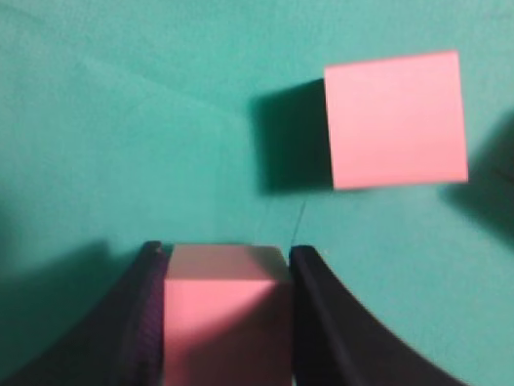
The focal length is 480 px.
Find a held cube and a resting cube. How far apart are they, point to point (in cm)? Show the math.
Held cube: at (227, 311), depth ≈ 10.8 cm
Resting cube: at (394, 121), depth ≈ 11.3 cm
Offset across the image ≈ 5.8 cm
Depth offset = 11.3 - 10.8 = 0.5 cm
Straight-line distance = √(offset across the image² + depth offset²) = √(5.8² + 0.5²) = 5.8 cm
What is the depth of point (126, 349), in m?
0.078
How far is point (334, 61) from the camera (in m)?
0.144
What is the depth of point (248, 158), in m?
0.151
